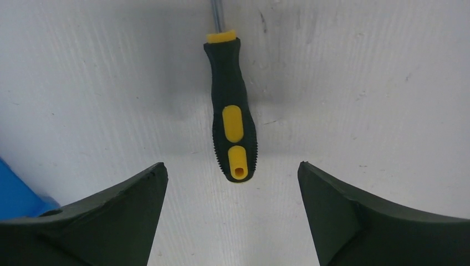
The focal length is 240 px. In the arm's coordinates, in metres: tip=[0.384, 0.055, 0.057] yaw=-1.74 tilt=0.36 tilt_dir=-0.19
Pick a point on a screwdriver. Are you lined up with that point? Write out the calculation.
Screwdriver: pixel (231, 127)
Going straight down, the gripper lands at: (233, 151)
Offset right in the image ≈ 0.000 m
Offset up in the image ≈ 0.019 m
Image right, in the arm's axes = (cos(yaw), sin(yaw)) = (cos(-1.74), sin(-1.74)) = (-0.168, -0.986)
Image up, in the arm's axes = (-sin(yaw), cos(yaw)) = (0.986, -0.168)
Move = offset right × image right + offset up × image up = 0.000 × (-0.168, -0.986) + 0.019 × (0.986, -0.168) = (0.019, -0.003) m
Target = tip + move = (0.384, 0.055) + (0.019, -0.003) = (0.403, 0.052) m
Length of the move = √(0.019² + (-0.003)²) = 0.019 m
Lined up (within 0.02 m)? 0.019 < 0.02, so yes
